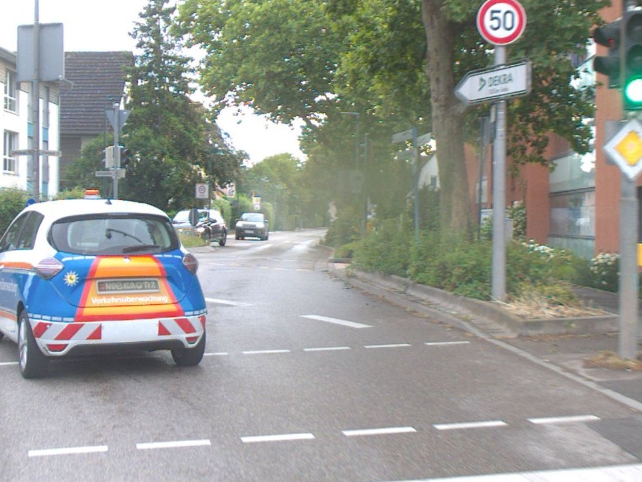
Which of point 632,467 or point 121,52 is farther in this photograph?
point 121,52

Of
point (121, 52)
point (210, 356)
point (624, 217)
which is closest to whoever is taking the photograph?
point (210, 356)

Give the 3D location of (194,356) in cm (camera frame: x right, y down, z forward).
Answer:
(-117, 101, 952)

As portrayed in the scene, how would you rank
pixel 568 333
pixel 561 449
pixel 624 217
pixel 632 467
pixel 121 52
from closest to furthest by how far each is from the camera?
pixel 632 467 < pixel 561 449 < pixel 568 333 < pixel 624 217 < pixel 121 52

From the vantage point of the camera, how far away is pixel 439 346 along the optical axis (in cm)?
1096

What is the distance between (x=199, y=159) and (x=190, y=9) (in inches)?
776

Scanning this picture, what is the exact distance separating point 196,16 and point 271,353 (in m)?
39.5

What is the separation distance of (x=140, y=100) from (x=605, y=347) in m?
57.8

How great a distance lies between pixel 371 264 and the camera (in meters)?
18.3

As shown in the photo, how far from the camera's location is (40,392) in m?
8.52

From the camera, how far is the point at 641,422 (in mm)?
7230

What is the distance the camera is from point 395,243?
18.7m

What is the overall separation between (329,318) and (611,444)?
7046mm

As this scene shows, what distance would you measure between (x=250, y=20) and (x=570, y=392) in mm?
35769

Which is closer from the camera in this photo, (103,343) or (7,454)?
(7,454)

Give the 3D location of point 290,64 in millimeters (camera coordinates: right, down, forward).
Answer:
(-1261, -6866, 41938)

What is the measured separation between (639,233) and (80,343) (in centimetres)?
2144

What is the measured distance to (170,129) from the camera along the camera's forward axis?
66268 millimetres

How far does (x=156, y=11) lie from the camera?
64115 millimetres

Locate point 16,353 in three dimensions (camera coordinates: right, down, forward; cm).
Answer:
(-316, 111, 1061)

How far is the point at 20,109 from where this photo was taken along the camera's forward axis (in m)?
51.6

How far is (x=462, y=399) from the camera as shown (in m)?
8.10
